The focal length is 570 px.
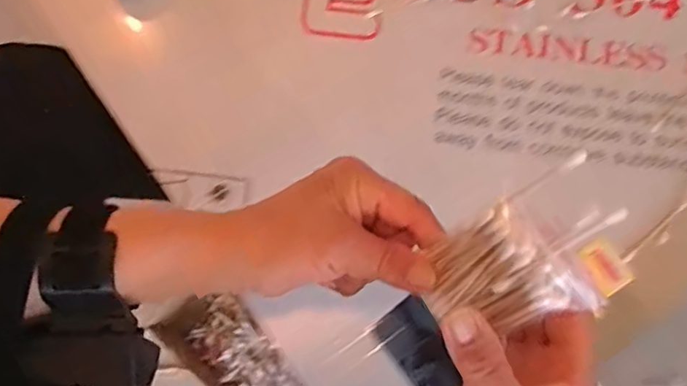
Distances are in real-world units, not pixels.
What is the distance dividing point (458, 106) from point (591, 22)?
0.457 feet

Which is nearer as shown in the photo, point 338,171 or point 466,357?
point 466,357

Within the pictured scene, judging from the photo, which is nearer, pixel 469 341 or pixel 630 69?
pixel 469 341

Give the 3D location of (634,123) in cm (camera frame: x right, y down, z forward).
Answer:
(24.1, -5.7, 46.3)

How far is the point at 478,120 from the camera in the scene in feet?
1.56

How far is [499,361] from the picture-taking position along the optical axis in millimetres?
237

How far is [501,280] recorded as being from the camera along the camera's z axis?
0.26 m

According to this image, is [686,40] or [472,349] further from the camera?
[686,40]

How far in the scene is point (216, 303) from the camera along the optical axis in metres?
0.89

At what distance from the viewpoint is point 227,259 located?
0.29 m

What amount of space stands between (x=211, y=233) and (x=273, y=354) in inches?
22.94

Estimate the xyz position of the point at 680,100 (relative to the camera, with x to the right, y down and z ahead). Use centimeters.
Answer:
(28.0, -7.7, 46.4)

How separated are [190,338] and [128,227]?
0.62 metres

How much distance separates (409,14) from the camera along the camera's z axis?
504 mm

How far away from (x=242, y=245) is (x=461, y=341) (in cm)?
12.0

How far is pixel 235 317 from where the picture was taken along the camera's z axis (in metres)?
0.88

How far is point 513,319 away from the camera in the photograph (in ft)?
0.87

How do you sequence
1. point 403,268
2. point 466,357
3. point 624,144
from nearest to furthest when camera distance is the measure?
point 466,357
point 403,268
point 624,144

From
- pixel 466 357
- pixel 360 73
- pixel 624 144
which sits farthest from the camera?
pixel 360 73

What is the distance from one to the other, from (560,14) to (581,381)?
343 millimetres

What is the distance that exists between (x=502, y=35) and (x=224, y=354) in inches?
23.27

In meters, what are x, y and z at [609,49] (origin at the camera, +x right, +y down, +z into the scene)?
(0.227, -0.123, 0.479)

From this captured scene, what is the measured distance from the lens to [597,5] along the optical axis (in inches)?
19.15
